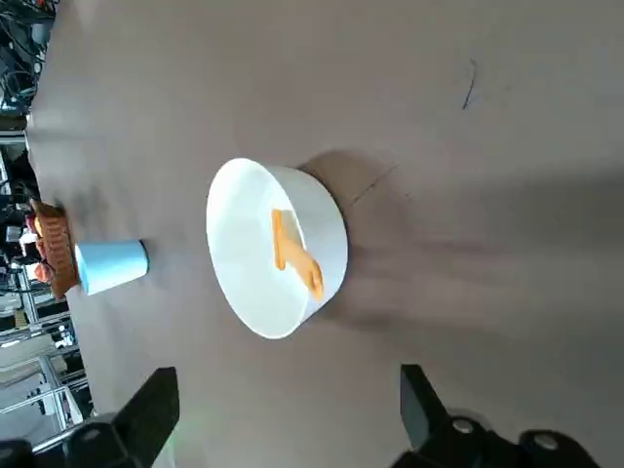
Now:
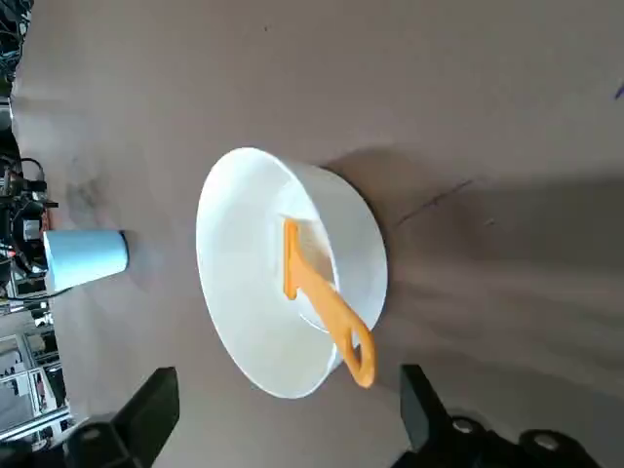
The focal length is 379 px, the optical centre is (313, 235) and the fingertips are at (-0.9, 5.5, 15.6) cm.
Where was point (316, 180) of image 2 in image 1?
[288, 177]
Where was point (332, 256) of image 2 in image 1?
[300, 228]
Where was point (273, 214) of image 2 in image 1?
[264, 209]
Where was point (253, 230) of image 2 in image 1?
[250, 222]
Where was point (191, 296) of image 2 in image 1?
[206, 288]
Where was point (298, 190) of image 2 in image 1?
[280, 187]
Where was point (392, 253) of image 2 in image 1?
[349, 229]
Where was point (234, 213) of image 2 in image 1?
[234, 210]
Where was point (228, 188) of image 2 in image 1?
[228, 191]
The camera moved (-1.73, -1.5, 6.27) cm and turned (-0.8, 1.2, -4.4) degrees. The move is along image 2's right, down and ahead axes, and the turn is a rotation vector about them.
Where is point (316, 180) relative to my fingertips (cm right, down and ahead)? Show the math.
In image 1: (288, 177)
Lens distortion: small
Corrected for the turn = (288, 177) rotated by (0.8, -1.2, 4.4) degrees = (285, 169)
Disparity in x = 285 − 316 = -31 px
Pixels from centre = 285 − 313 = -28 px
Depth = (focal length × move right − pixels from centre × move ahead) / disparity = (379 × (-1.73) − (-28) × 6.27) / (-31) = (-655.67 − (-175.56)) / (-31) = -480.11 / (-31) = 15.5 cm
Right of the camera = (x − centre x) × depth / focal length = (316 − 313) × 15.5 / 379 = 0.1 cm
Down from the camera = (y − centre y) × depth / focal length = (180 − 235) × 15.5 / 379 = -2.2 cm
Offset = (right, down, depth) − fingertips = (0.1, -2.2, 15.5) − (-0.9, 5.5, 15.6) = (1.0, -7.7, -0.1) cm
If I closed now, would that point be between the fingertips? no
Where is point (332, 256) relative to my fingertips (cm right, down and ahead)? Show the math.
In image 1: (300, 228)
Lens distortion: small
Corrected for the turn = (300, 228) rotated by (0.8, -1.2, 4.4) degrees = (293, 221)
Disparity in x = 293 − 332 = -39 px
Pixels from centre = 293 − 313 = -20 px
Depth = (focal length × move right − pixels from centre × move ahead) / disparity = (379 × (-1.73) − (-20) × 6.27) / (-39) = (-655.67 − (-125.4)) / (-39) = -530.27 / (-39) = 13.6 cm
Right of the camera = (x − centre x) × depth / focal length = (332 − 313) × 13.6 / 379 = 0.7 cm
Down from the camera = (y − centre y) × depth / focal length = (256 − 235) × 13.6 / 379 = 0.8 cm
Offset = (right, down, depth) − fingertips = (0.7, 0.8, 13.6) − (-0.9, 5.5, 15.6) = (1.6, -4.7, -2.0) cm
If I closed now, would that point be between the fingertips? no
